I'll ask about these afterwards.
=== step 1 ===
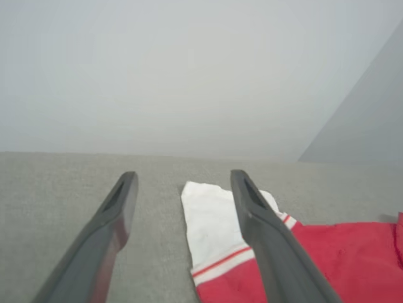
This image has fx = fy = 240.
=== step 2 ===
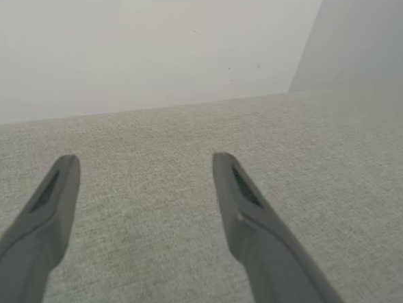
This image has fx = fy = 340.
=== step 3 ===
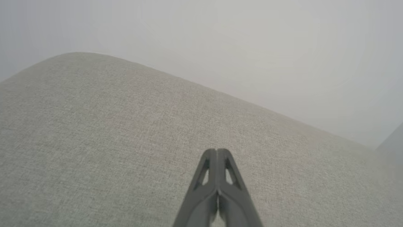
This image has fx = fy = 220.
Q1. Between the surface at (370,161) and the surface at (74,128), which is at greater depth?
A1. The surface at (370,161).

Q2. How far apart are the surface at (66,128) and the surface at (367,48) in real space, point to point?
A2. Around 68.1 cm.

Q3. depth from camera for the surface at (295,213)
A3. Around 23.4 cm.

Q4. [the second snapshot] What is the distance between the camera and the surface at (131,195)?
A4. Around 20.9 cm.

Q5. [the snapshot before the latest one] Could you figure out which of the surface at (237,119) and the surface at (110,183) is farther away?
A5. The surface at (237,119).

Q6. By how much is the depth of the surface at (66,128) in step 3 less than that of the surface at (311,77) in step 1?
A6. 31.5 cm.

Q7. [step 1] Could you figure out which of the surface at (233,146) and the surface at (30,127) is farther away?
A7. The surface at (233,146).

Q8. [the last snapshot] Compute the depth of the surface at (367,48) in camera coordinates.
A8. Around 55.0 cm.

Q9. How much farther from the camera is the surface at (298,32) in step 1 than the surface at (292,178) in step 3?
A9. 20.8 cm.

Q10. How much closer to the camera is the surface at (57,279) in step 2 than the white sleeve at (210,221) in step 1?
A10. 13.8 cm.

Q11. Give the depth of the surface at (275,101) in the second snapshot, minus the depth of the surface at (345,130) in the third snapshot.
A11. -32.2 cm.

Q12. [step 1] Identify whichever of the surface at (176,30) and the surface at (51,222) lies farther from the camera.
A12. The surface at (176,30).

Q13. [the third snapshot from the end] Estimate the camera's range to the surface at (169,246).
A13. Around 25.8 cm.

